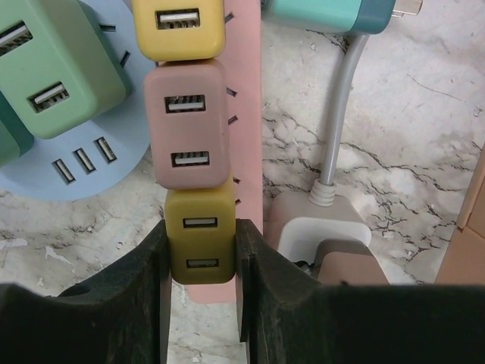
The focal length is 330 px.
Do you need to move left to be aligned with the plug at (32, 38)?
Yes
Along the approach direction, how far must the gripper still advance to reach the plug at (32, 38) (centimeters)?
Approx. 1.2 centimeters
